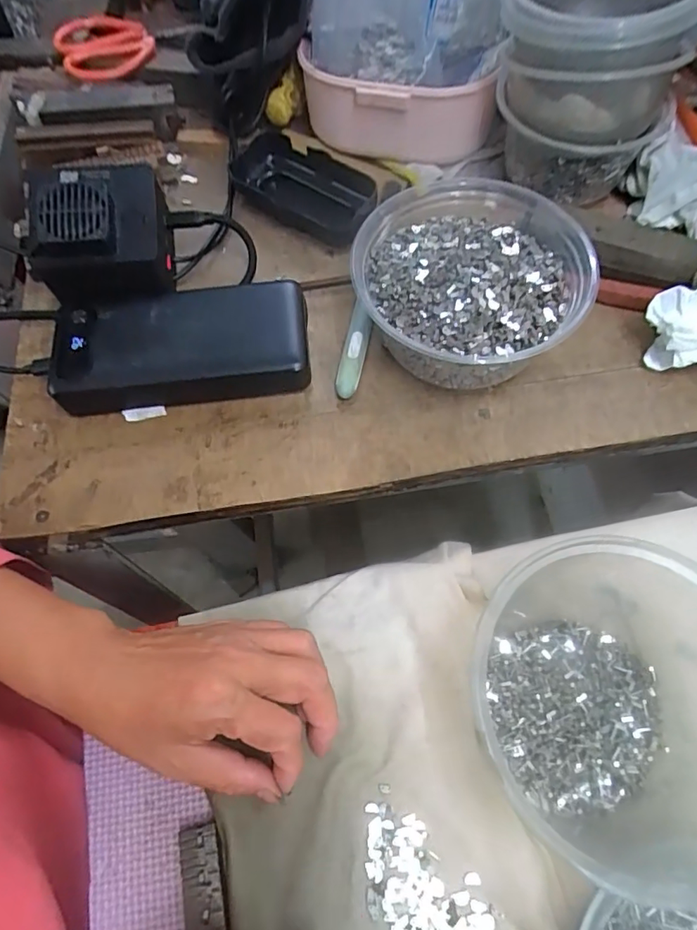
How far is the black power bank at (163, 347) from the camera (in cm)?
33.2
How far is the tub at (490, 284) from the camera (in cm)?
32.5
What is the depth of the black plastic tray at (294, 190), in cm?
37.9
